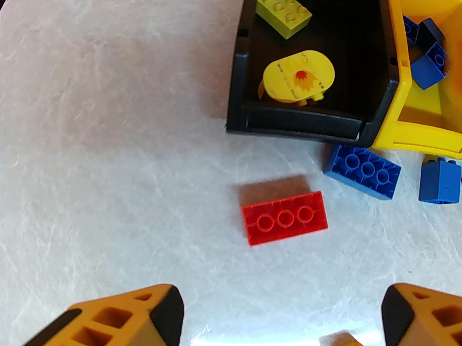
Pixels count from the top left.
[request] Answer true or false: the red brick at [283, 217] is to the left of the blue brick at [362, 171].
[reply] True
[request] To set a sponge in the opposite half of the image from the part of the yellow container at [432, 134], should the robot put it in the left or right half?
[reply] Left
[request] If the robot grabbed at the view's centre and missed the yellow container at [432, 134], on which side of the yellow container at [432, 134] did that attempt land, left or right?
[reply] Left
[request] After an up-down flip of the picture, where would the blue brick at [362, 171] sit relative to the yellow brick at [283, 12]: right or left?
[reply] Right
